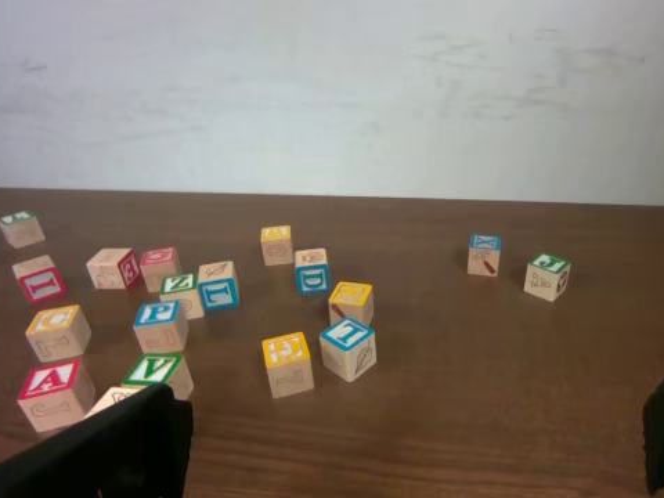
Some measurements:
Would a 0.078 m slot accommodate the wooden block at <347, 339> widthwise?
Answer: yes
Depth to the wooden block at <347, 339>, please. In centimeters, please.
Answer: 33.1 cm
